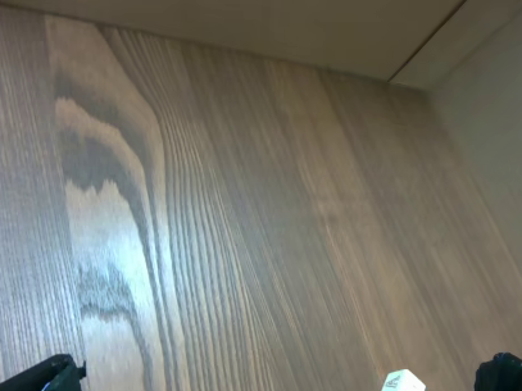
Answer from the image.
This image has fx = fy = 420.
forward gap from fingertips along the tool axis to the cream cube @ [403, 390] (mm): 232
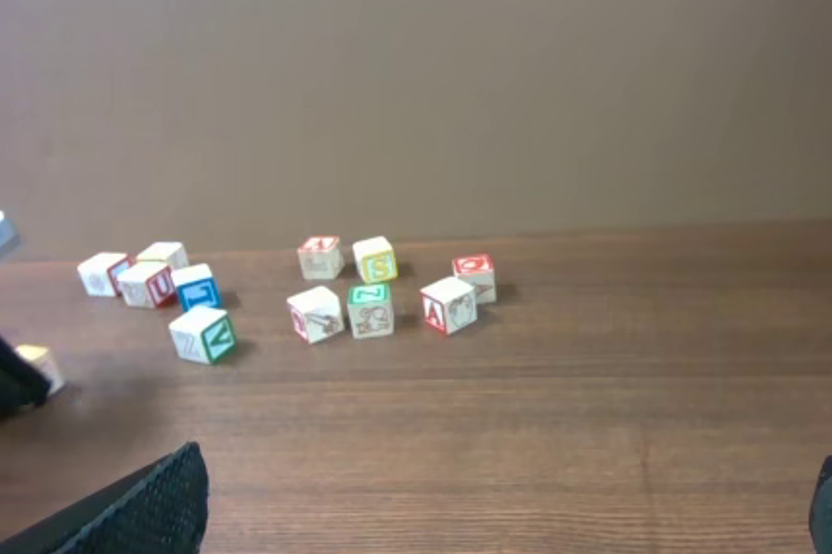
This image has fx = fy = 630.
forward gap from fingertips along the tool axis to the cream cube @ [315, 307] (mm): 337
